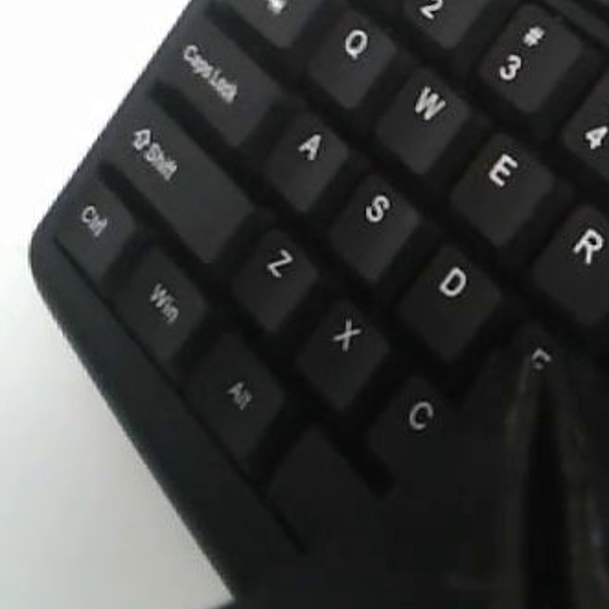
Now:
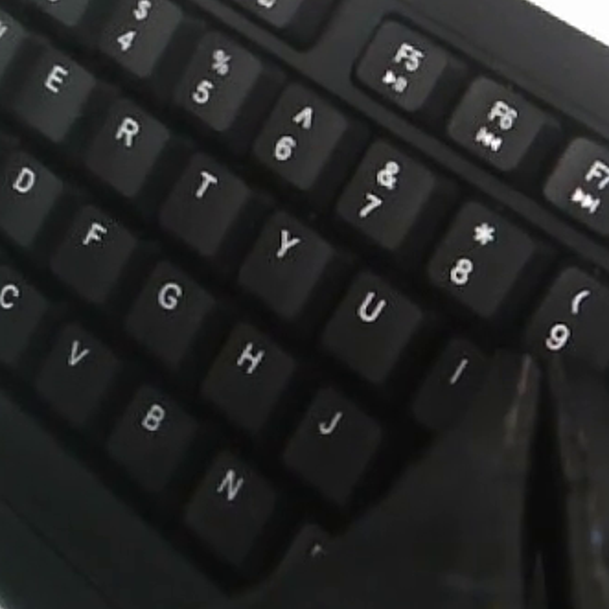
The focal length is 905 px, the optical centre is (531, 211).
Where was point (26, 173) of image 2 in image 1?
[456, 275]
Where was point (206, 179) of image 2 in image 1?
out of view
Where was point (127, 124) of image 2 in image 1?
[589, 236]
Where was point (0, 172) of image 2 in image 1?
[424, 267]
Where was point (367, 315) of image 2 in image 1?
out of view
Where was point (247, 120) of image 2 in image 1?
out of view
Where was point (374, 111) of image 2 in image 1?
out of view
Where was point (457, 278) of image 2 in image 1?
out of view
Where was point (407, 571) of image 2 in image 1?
on the gripper
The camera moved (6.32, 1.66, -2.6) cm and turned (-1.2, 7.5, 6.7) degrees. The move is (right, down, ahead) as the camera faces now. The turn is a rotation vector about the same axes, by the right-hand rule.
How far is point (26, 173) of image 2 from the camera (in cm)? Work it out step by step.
Match in image 1: (456, 275)
Lens distortion: too large to triangulate
Depth by eye ≈ 16.8 cm
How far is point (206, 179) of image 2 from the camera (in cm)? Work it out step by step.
Match in image 1: out of view, so can't triangulate
Depth by eye ≈ 15.7 cm
